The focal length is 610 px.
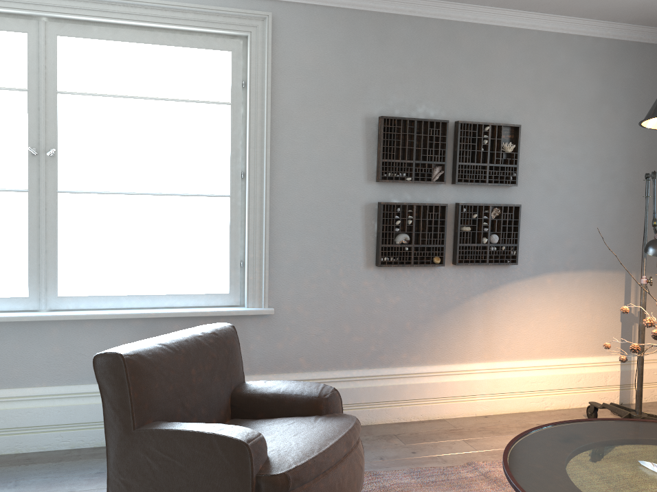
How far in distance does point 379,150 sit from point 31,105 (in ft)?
6.70

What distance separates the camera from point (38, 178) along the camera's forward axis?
3.40m

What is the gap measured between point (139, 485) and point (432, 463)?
166cm

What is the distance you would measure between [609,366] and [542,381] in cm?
59

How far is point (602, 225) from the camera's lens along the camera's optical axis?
4.43 m

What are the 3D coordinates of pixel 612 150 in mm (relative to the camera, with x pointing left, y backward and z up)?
(-2054, -4419, 690)

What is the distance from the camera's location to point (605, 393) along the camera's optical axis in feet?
14.6

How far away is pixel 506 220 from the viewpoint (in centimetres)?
413

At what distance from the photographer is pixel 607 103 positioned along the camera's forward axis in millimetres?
4389

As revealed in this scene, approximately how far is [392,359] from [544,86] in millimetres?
2162

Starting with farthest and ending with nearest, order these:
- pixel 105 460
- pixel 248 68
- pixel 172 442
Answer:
1. pixel 248 68
2. pixel 105 460
3. pixel 172 442

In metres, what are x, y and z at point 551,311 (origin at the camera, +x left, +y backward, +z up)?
(-1.58, -4.34, -0.47)

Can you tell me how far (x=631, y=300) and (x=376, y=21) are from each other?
108 inches

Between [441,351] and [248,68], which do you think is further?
[441,351]

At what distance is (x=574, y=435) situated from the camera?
243 centimetres

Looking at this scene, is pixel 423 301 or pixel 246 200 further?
pixel 423 301

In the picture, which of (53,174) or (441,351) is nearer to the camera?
(53,174)

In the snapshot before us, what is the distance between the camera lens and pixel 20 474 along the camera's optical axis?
122 inches

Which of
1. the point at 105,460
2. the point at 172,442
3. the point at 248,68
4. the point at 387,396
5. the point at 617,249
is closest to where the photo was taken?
the point at 172,442

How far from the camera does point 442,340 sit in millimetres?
4112

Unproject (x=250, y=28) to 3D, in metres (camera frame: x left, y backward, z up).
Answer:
(0.47, -3.64, 1.30)

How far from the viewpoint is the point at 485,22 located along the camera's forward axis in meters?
4.07

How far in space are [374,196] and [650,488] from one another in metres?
2.37
